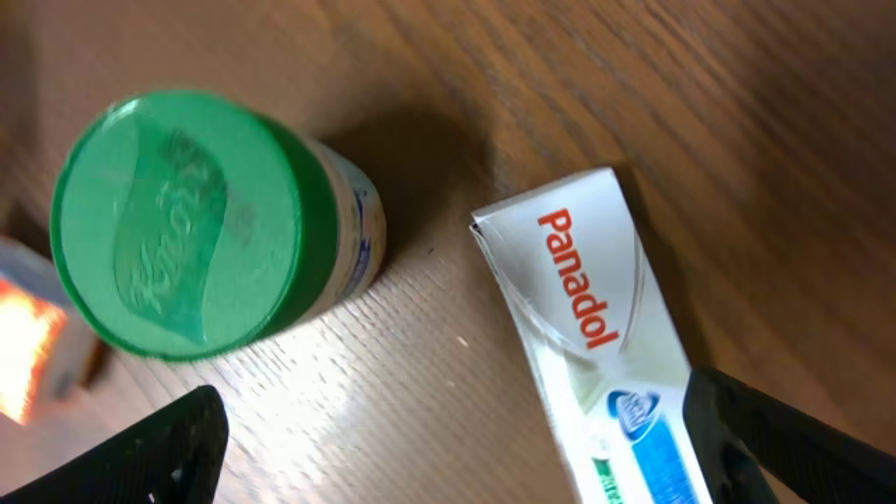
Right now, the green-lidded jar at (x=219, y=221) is 2.7 inches from the gripper tips.
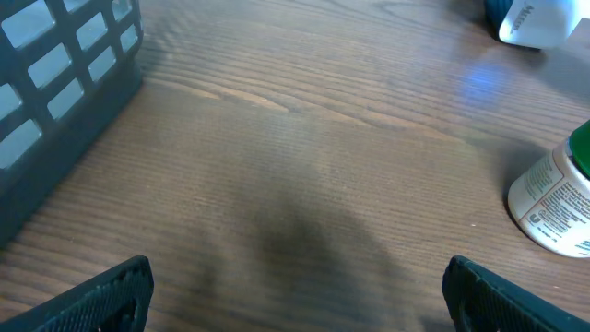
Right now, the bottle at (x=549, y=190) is 7.6 inches from the gripper tips.
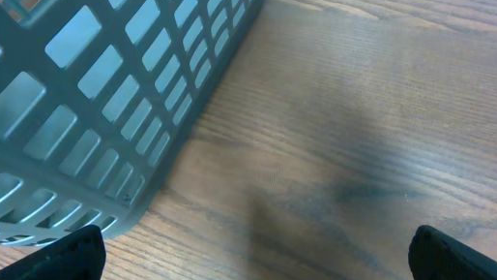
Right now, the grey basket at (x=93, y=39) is 4.3 inches from the gripper tips.
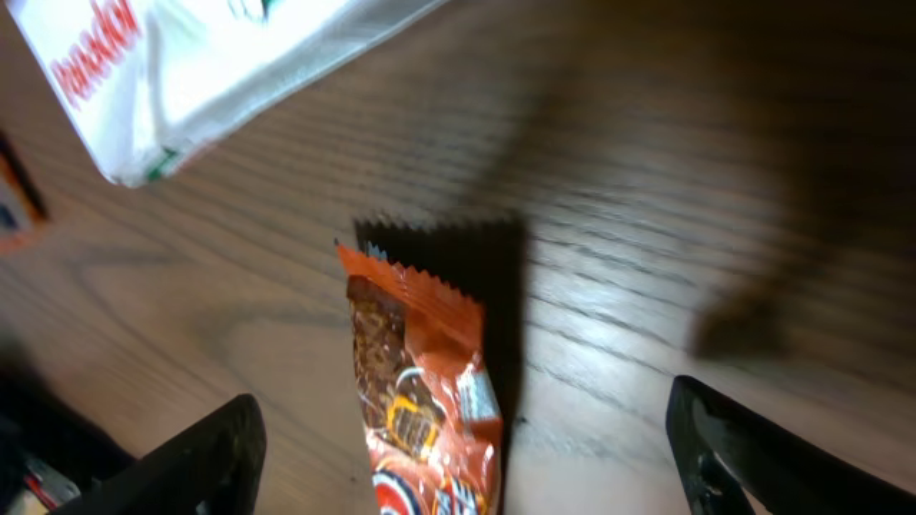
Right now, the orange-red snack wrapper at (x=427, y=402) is 1.0 inches from the gripper tips.
